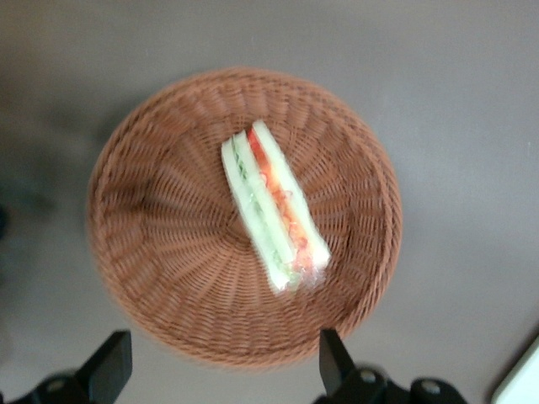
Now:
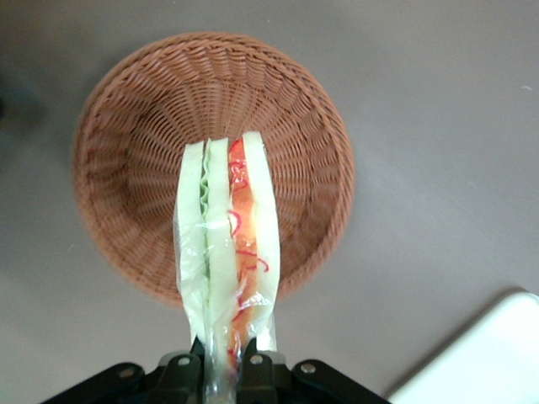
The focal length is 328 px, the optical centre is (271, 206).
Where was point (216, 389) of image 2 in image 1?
moved
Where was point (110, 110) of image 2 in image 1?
[116, 189]
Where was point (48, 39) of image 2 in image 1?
[32, 131]
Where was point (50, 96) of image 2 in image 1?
[51, 188]
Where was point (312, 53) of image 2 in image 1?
[310, 57]
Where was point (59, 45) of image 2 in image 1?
[44, 133]
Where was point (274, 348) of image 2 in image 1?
moved
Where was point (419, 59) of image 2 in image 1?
[432, 26]
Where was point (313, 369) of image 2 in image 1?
on the gripper
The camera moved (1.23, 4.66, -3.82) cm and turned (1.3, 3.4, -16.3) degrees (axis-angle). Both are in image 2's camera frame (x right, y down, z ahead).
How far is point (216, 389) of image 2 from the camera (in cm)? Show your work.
In image 1: it moved, so can't triangulate
Depth ≈ 11.6 cm
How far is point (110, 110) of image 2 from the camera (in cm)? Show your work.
In image 1: (116, 189)
Lens distortion: small
With the camera's turn undone = (116, 189) rotated by (-1.3, -3.4, 16.3) degrees = (103, 149)
Disparity in y = 149 − 110 = 39 px
Pixels from centre = 149 − 206 = -57 px
Depth = (focal length × move down − pixels from centre × move ahead) / disparity = (328 × 4.66 − (-57) × (-3.82)) / 39 = (1528.48 − 217.74) / 39 = 1310.74 / 39 = 33.6 cm
